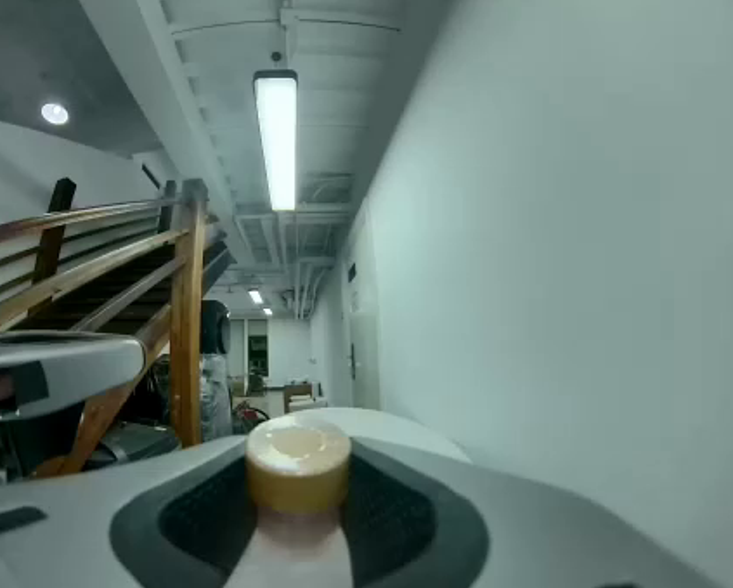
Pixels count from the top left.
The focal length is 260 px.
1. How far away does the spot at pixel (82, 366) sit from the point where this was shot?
The camera is 0.068 meters from the spot at pixel (82, 366).
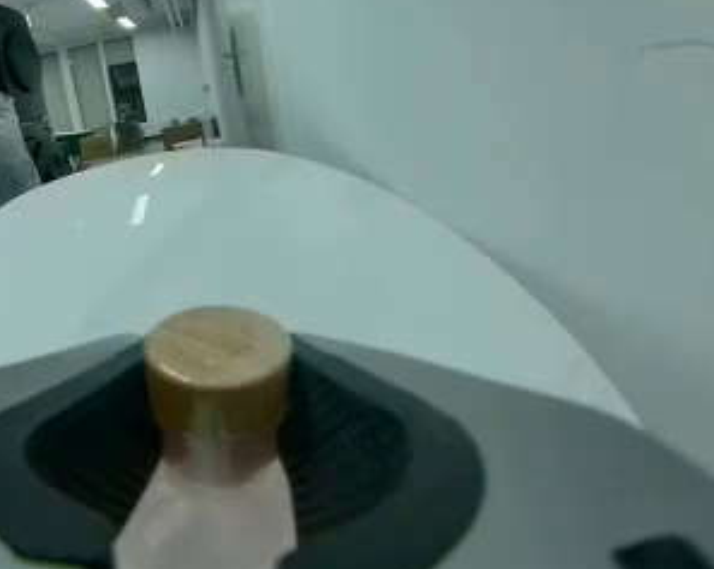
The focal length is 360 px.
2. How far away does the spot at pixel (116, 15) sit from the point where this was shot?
The camera is 2.265 meters from the spot at pixel (116, 15).
